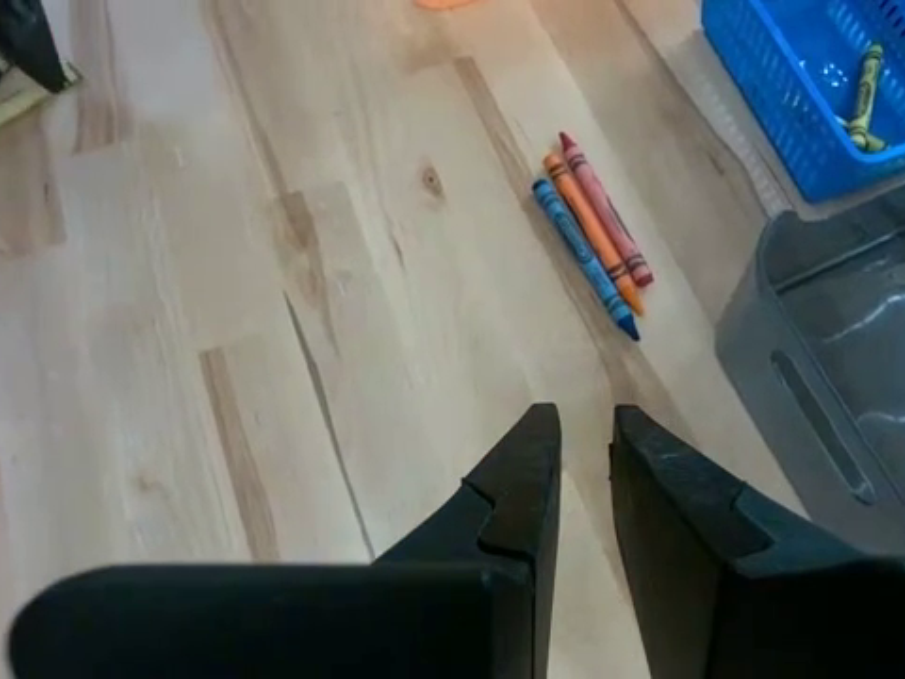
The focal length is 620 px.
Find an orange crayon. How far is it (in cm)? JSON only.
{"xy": [568, 187], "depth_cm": 29.6}
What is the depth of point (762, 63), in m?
0.29
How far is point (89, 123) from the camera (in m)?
0.31
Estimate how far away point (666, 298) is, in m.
0.28
